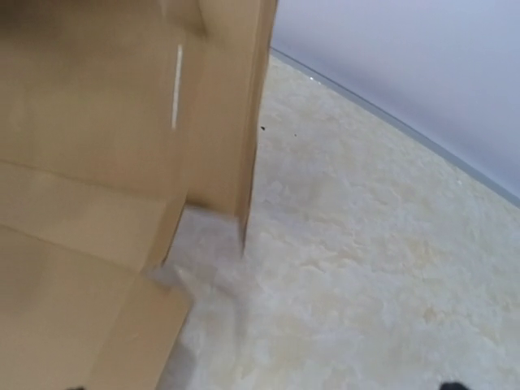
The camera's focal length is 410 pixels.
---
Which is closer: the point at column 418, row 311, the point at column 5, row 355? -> The point at column 5, row 355
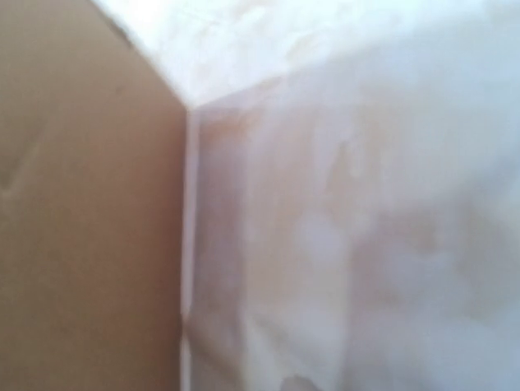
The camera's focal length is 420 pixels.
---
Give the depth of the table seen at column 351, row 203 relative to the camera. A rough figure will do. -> About 111 mm
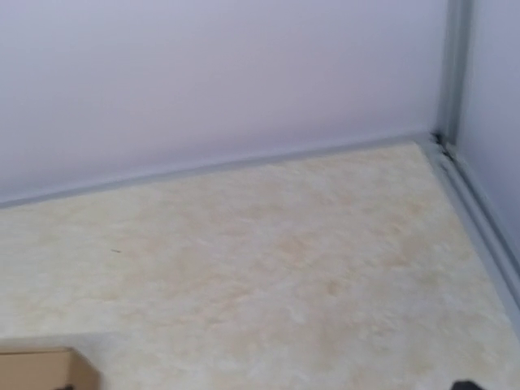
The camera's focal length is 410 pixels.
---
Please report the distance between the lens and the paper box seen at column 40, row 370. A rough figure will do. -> About 358 mm
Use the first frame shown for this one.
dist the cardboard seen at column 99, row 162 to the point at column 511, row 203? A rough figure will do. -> About 542 mm
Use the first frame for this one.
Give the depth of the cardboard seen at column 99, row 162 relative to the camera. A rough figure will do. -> About 359 mm
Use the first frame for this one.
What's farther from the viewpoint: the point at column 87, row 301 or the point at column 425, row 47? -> The point at column 425, row 47
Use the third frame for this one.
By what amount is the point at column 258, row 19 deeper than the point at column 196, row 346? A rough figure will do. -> About 94 mm
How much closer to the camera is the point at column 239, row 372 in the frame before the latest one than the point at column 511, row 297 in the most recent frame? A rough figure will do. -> 263 mm
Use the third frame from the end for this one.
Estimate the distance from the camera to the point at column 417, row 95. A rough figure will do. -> About 558 mm
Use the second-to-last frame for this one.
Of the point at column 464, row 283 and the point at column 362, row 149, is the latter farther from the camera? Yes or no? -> Yes
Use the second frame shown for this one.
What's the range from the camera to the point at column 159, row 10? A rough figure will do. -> About 250 mm
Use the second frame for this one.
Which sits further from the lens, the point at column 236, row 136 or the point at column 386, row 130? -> The point at column 236, row 136
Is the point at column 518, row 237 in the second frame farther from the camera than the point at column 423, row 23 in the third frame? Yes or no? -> No
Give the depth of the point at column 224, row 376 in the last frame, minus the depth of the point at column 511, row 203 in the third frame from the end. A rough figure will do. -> -142 mm
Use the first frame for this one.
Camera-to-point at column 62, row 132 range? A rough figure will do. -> About 353 mm
